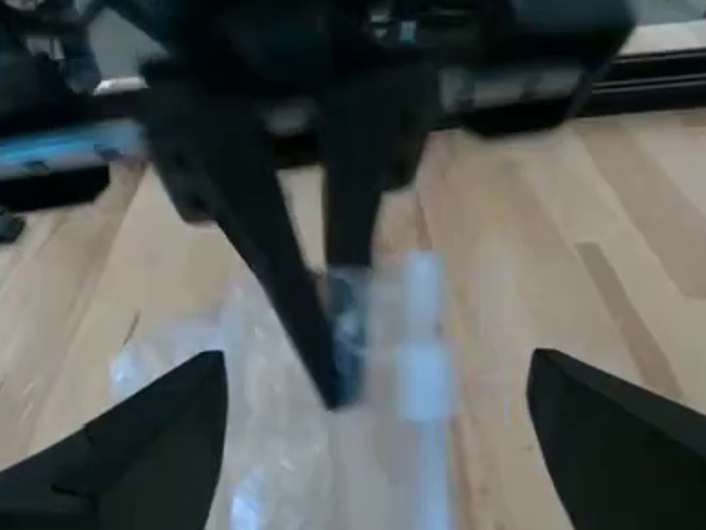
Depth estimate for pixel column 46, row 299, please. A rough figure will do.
15 inches
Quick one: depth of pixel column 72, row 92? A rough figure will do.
6 inches
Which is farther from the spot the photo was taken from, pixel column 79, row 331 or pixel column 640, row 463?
pixel column 79, row 331
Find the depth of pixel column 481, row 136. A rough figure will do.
8 inches
